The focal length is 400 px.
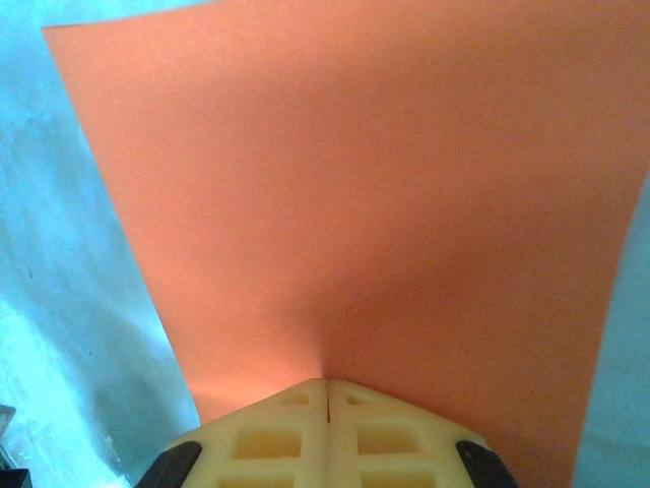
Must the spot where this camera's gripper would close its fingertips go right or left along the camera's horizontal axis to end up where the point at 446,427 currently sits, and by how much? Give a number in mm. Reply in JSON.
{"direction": "right", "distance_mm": 20}

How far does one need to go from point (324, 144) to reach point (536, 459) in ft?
0.22

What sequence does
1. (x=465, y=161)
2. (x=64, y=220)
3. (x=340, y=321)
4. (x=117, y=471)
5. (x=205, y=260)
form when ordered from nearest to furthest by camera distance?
(x=465, y=161) → (x=340, y=321) → (x=205, y=260) → (x=64, y=220) → (x=117, y=471)

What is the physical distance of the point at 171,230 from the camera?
11.3 centimetres

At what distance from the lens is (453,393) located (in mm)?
73

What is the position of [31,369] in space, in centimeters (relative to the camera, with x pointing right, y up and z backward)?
(-17.4, -7.2, -23.5)

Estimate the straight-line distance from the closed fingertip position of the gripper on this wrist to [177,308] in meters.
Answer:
0.06

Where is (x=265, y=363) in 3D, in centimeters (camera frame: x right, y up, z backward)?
(-1.5, -2.9, -10.1)

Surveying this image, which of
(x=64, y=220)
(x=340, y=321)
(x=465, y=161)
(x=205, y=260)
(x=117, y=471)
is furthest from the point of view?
(x=117, y=471)

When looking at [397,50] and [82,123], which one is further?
[82,123]

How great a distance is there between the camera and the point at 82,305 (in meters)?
0.17

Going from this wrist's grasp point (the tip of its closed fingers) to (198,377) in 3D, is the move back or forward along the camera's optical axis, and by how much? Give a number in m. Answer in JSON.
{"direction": "forward", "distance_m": 0.031}

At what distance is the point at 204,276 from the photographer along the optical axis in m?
0.11

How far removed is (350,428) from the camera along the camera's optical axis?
0.07 meters

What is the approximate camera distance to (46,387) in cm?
22.7

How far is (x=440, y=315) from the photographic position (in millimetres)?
70

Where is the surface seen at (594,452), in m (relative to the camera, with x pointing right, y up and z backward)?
(0.043, -0.032, -0.063)

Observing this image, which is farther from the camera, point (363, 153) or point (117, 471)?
point (117, 471)

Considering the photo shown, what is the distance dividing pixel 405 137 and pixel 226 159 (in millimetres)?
43

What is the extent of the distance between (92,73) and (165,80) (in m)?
0.04

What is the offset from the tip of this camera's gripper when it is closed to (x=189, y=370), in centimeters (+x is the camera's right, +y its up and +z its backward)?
(-4.4, -0.4, -3.4)

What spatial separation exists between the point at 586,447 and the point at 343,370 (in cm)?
4.5

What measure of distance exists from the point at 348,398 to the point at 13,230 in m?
0.21

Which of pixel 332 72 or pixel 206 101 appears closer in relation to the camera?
pixel 332 72

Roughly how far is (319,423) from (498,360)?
0.106 feet

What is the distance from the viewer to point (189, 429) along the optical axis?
138 mm

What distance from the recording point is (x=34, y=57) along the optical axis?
0.15m
